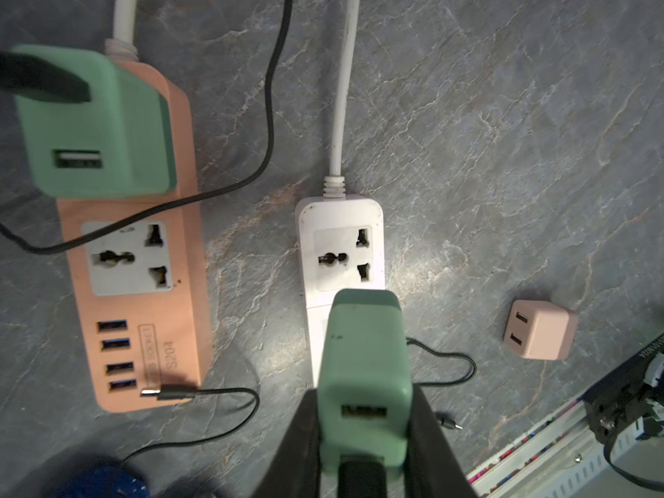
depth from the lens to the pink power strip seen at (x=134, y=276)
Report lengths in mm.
I'd estimate 143 mm.
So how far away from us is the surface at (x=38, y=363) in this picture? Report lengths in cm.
Depth: 17.3 cm.
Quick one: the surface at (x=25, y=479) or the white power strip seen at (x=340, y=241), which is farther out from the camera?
Probably the surface at (x=25, y=479).
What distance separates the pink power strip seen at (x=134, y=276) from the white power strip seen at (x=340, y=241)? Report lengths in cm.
approx 10.2 cm
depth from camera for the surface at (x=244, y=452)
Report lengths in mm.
211 mm from the camera.
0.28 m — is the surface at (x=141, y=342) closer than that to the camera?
Yes
